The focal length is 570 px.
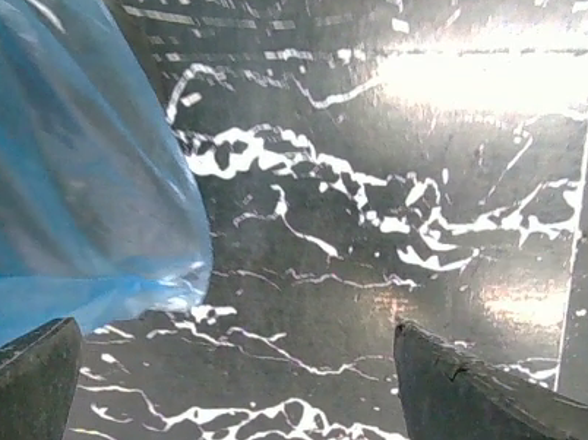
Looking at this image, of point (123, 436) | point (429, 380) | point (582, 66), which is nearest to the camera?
point (429, 380)

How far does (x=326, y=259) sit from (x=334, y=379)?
0.07 meters

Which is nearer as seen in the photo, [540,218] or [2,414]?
[2,414]

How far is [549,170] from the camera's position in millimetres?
293

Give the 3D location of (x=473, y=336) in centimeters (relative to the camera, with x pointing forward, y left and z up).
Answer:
(31.0, -9.5, -6.3)

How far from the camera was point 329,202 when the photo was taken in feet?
1.02

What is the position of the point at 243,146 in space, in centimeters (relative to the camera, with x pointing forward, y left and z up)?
(31.6, 2.8, 4.0)

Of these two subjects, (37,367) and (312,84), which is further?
(312,84)

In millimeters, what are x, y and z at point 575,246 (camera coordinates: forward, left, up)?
(298, -140, -14)

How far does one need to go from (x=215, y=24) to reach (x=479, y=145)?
0.493ft

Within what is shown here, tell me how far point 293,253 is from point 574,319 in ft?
0.49

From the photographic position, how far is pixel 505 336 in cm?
30.7

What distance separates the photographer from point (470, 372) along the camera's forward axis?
0.11 meters

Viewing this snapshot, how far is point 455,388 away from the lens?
0.11m

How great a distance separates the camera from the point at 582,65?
28.5 cm

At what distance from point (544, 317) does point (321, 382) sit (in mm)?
124

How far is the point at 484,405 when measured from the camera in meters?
0.10

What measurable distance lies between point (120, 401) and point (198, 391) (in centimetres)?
5.5

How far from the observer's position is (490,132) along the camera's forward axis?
0.968 feet

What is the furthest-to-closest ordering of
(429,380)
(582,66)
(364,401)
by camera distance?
1. (364,401)
2. (582,66)
3. (429,380)

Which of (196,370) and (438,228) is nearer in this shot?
(438,228)

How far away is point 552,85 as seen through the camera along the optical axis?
28.8 centimetres

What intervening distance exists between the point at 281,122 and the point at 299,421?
173mm
